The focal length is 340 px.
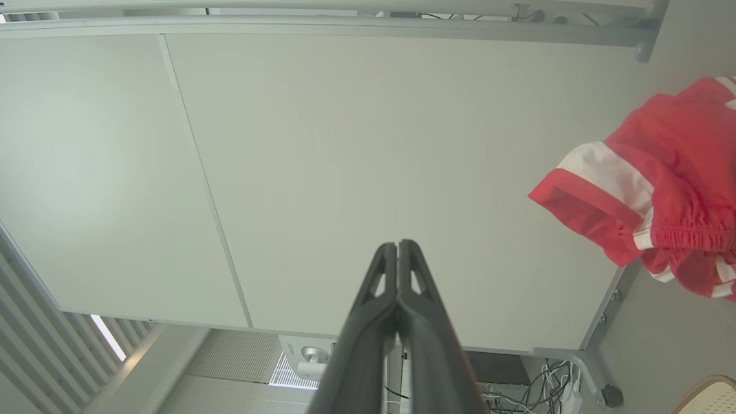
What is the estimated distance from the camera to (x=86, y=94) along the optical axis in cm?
82.5

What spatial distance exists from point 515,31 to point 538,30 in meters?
0.045

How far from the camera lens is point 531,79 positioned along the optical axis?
0.680 metres

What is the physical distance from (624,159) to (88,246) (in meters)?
1.368

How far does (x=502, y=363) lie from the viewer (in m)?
1.835

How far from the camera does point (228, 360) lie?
2.439 m

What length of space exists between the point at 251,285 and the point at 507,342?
0.860 meters

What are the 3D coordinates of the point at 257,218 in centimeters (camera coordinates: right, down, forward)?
(-30.2, 3.2, 95.4)

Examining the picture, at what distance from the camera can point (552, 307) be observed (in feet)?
3.197

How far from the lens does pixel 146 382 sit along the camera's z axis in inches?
85.56

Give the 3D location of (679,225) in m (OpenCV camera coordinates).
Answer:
(0.219, 0.012, 0.216)

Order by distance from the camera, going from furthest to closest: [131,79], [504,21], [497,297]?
[497,297]
[131,79]
[504,21]

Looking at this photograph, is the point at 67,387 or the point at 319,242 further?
the point at 67,387

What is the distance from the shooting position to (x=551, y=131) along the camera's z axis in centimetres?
72.4

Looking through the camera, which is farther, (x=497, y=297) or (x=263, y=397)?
(x=263, y=397)

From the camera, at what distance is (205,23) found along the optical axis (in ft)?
2.298

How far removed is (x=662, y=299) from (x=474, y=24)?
81.3 centimetres

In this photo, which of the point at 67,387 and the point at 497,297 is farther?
the point at 67,387

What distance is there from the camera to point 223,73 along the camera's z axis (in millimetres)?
763

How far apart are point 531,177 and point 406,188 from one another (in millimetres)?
301

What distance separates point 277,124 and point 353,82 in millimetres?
206

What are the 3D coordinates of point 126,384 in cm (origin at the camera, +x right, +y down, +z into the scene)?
(-144.4, 106.7, 204.7)

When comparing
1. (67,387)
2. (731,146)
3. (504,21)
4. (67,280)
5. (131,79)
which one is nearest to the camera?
(731,146)
